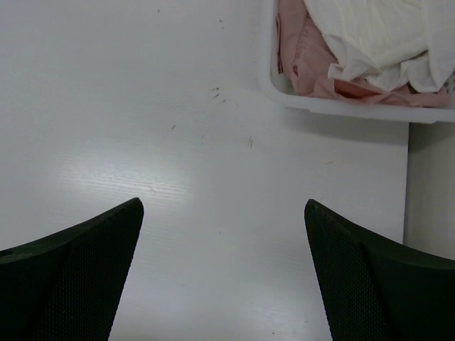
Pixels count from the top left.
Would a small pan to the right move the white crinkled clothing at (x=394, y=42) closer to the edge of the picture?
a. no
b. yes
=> a. no
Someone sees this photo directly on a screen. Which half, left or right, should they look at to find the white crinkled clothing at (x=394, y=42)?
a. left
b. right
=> b. right
